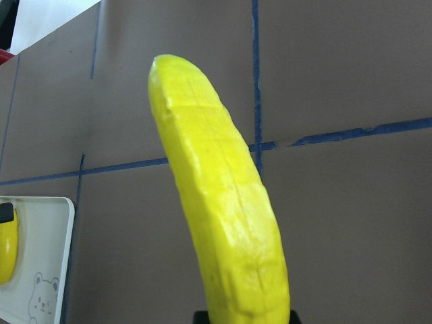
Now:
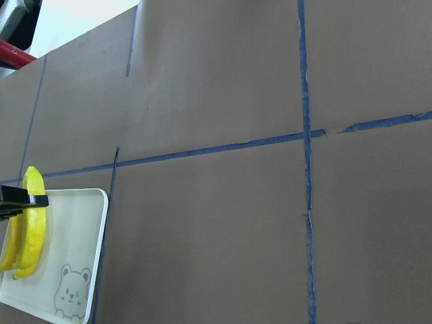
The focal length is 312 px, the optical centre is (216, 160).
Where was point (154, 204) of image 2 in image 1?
[115, 215]
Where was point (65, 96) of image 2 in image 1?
[36, 99]
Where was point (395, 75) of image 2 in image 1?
[346, 83]
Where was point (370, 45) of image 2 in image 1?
[322, 49]
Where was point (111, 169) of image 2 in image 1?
[77, 176]
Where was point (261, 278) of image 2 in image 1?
hidden
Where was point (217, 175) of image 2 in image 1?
[173, 187]
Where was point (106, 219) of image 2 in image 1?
[73, 228]
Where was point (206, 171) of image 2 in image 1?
[164, 182]
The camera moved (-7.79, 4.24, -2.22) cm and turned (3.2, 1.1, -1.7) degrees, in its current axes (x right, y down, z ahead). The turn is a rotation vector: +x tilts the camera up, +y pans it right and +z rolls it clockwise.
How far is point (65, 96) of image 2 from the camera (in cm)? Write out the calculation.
In image 1: (36, 99)
Lens distortion: small
With the camera's turn undone = (36, 99) rotated by (-3.2, -1.1, 1.7) degrees = (31, 111)
Disparity in x = 31 - 65 = -34 px
Pixels from centre = 31 - 216 = -185 px
Depth = (focal length * move right - pixels from centre * move ahead) / disparity = (312 * (-7.79) - (-185) * (-2.22)) / (-34) = (-2430.48 - 410.7) / (-34) = -2841.18 / (-34) = 83.6 cm
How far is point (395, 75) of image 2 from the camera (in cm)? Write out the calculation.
In image 1: (346, 83)
Lens distortion: small
With the camera's turn undone = (346, 83) rotated by (-3.2, -1.1, 1.7) degrees = (339, 105)
Disparity in x = 339 - 395 = -56 px
Pixels from centre = 339 - 216 = 123 px
Depth = (focal length * move right - pixels from centre * move ahead) / disparity = (312 * (-7.79) - 123 * (-2.22)) / (-56) = (-2430.48 - (-273.06)) / (-56) = -2157.42 / (-56) = 38.5 cm
